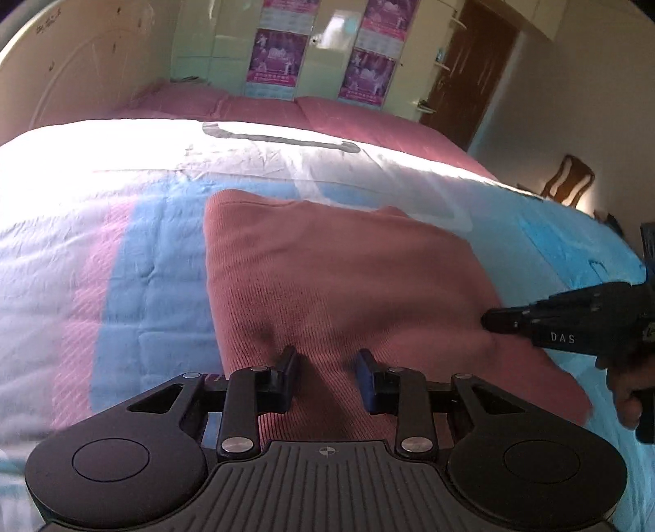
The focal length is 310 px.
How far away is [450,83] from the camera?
2.54 meters

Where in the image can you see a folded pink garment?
(328, 278)

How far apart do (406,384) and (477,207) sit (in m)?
0.45

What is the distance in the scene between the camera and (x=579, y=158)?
1990 mm

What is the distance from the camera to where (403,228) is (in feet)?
0.88

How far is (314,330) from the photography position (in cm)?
16.1

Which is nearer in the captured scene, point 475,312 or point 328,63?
point 475,312

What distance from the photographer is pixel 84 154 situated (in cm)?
26.2

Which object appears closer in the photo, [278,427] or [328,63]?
[278,427]

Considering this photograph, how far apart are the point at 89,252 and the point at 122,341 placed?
9.1cm

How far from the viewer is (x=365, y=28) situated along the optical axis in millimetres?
1691

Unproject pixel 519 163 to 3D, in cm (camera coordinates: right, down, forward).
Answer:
(207.3, -136.8, 272.6)

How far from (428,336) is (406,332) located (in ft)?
0.05

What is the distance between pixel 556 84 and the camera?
199.5cm

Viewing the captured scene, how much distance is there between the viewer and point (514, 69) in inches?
95.76

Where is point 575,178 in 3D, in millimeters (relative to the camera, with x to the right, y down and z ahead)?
(2277, -1017, 2053)

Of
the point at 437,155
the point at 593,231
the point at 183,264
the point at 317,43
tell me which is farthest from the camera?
the point at 317,43

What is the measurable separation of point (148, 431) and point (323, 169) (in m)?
0.36
